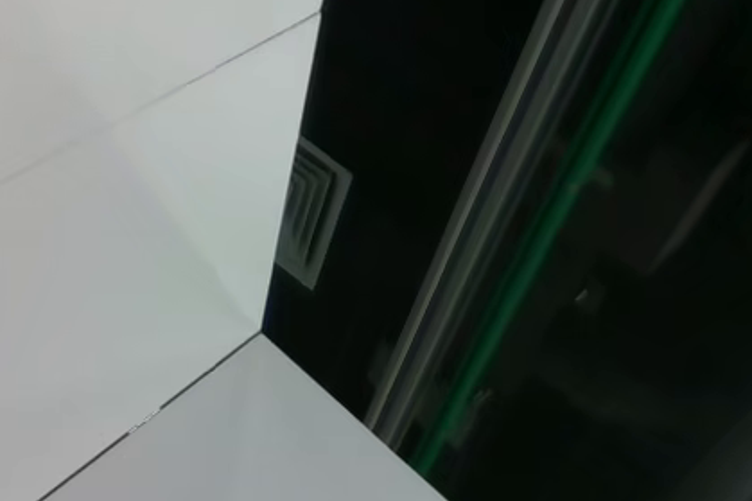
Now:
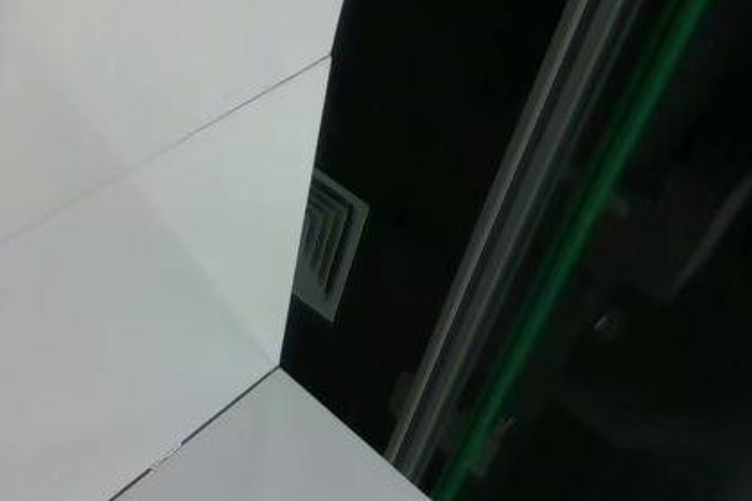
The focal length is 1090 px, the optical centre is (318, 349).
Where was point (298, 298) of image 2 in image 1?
[280, 266]
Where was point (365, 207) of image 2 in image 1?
[348, 175]
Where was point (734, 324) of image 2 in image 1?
[715, 299]
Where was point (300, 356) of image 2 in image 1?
[281, 323]
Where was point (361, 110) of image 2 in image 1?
[346, 76]
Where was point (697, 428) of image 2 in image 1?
[674, 402]
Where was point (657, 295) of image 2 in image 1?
[639, 269]
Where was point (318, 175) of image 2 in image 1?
[303, 141]
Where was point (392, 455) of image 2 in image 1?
[371, 424]
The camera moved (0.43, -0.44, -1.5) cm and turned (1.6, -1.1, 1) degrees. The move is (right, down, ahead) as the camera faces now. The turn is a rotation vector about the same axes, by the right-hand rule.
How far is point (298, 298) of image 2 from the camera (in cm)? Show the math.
Same point in image 1: (280, 266)
Lens distortion: small
Corrected for the turn = (280, 266) rotated by (-1.6, 1.1, -1) degrees = (300, 297)
Disparity in x = 300 − 298 = 2 px, too small to triangulate
Depth by eye ≈ 328.6 cm
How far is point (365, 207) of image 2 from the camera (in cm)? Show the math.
Same point in image 1: (348, 175)
Lens distortion: small
Corrected for the turn = (348, 175) rotated by (-1.6, 1.1, -1) degrees = (366, 205)
Disparity in y = 205 − 207 = -2 px, too small to triangulate
Depth by eye ≈ 292.3 cm
